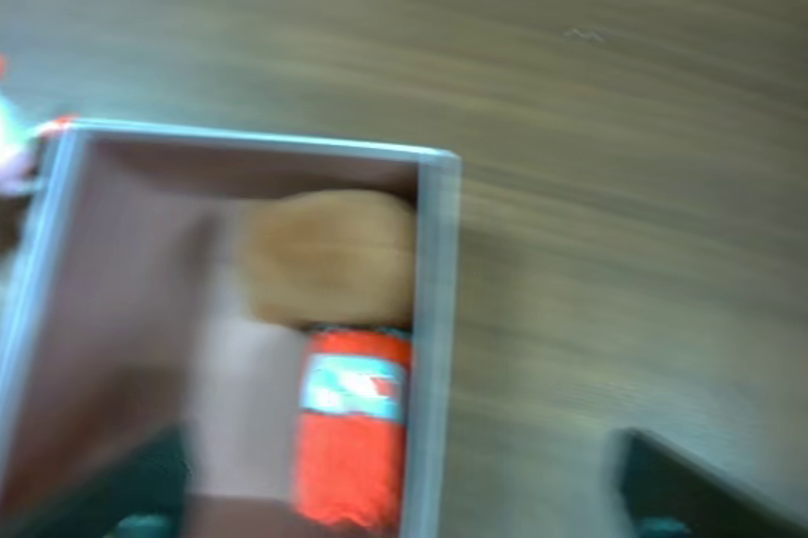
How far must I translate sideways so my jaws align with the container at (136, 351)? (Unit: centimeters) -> Left: 17.4 centimeters
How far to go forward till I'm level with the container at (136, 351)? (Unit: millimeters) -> 180 millimeters
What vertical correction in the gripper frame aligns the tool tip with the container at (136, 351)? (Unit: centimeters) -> Down: 10.3 centimeters
